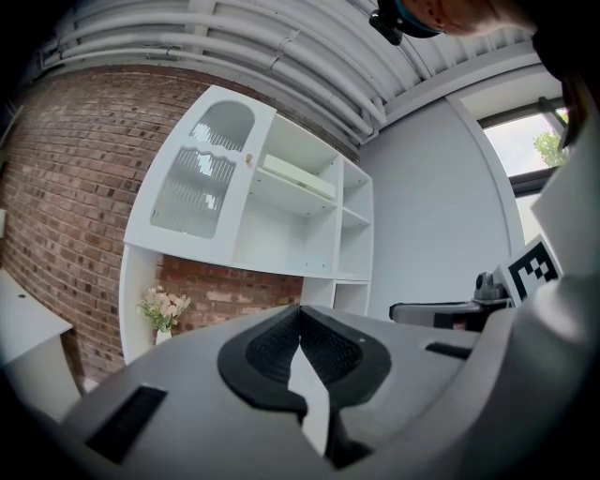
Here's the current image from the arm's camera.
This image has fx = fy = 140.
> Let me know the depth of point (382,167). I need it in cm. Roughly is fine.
Roughly 118 centimeters from the viewpoint.
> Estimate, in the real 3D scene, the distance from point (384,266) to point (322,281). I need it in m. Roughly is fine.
Just about 0.68 meters.
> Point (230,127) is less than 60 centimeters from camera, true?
yes
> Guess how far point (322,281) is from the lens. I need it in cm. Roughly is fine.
I'd estimate 62 centimeters.
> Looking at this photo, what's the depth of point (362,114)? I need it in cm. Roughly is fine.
Maybe 119 centimeters.
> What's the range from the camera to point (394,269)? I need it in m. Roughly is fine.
Its depth is about 0.94 meters.
